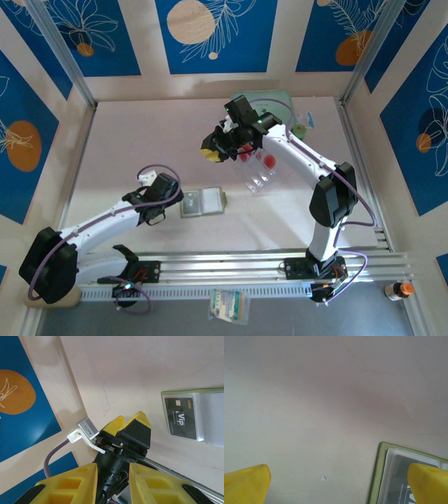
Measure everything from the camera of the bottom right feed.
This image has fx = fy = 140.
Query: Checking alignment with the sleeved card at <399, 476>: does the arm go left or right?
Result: right
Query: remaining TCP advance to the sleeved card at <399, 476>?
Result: 35 millimeters
